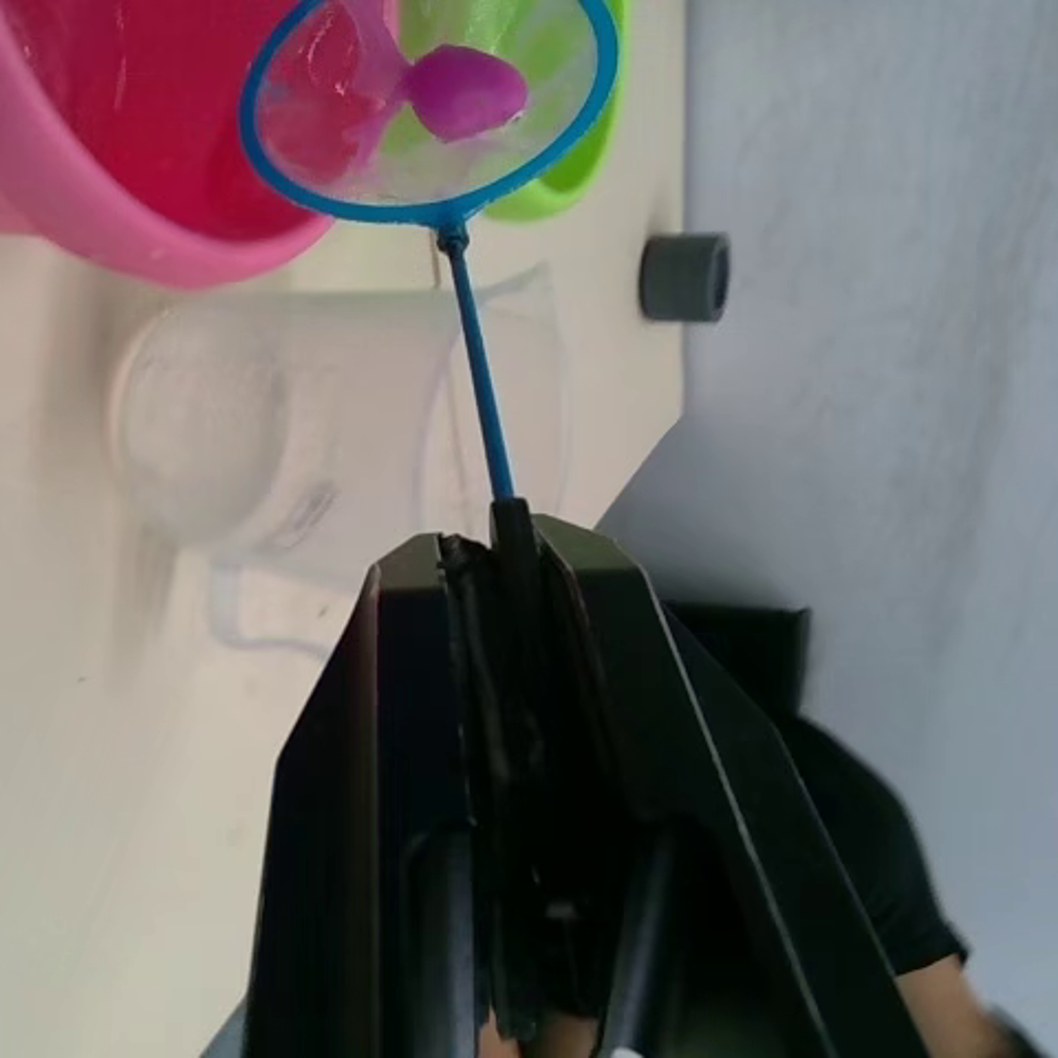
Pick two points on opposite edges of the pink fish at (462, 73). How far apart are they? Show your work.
True span ≈ 3.3 cm
Opposite edges: (358, 70), (521, 75)
Span in pixels = √((521 − 358)² + (75 − 70)²) = 163 px
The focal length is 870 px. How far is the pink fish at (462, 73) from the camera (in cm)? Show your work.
Distance from the camera = focal length × true span ÷ span in pixels = 870 × 3.3 ÷ 163 = 17.6 cm
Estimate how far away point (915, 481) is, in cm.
79.1
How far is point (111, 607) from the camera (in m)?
0.261
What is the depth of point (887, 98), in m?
0.656
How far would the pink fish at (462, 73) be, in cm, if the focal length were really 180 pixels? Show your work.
Distance from the camera = focal length × true span ÷ span in pixels = 180 × 3.3 ÷ 163 = 3.6 cm
